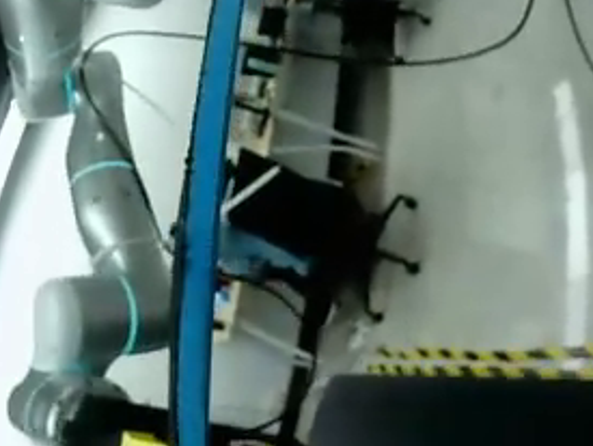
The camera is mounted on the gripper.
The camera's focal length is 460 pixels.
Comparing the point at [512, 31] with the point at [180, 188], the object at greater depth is the point at [180, 188].
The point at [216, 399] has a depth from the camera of 2.92 metres.
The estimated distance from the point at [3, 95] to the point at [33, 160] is 0.60 metres.
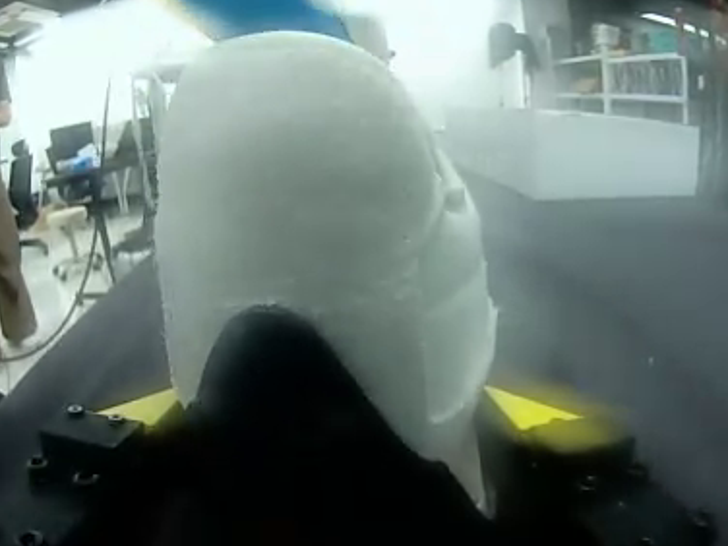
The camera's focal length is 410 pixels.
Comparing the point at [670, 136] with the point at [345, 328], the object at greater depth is the point at [670, 136].
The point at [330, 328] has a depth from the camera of 0.07 metres.
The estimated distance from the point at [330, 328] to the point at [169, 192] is 0.04 metres.
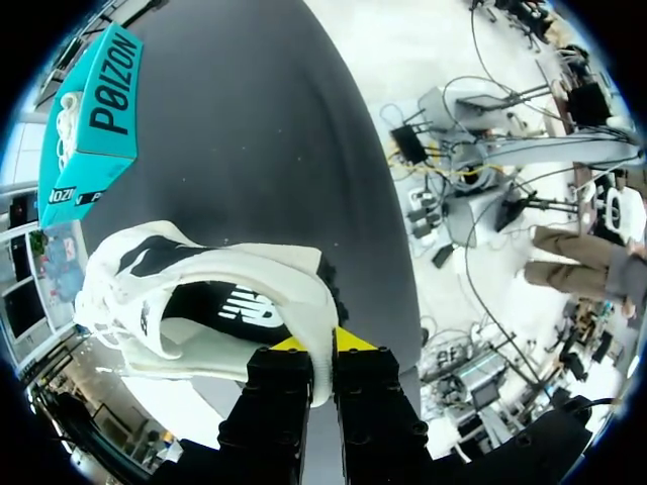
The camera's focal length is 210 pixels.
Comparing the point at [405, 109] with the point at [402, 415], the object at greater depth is the point at [405, 109].
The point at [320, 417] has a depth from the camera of 0.40 metres.
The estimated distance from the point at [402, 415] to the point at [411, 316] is 0.33 metres.
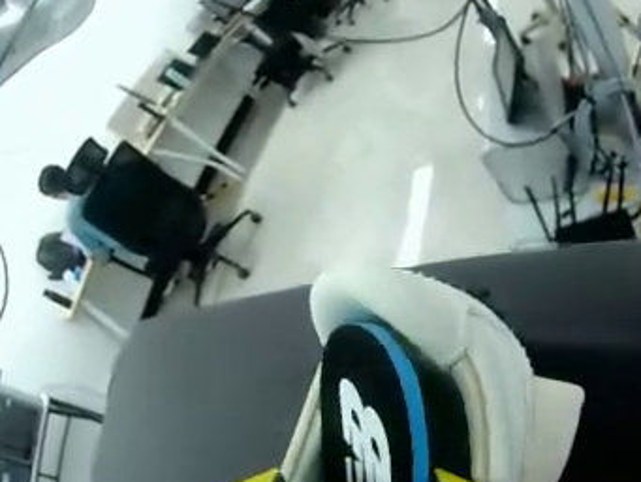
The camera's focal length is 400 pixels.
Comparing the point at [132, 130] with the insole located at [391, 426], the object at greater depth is the point at [132, 130].
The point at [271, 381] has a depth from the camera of 0.30 metres.
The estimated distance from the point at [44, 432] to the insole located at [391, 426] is 2.50 metres.
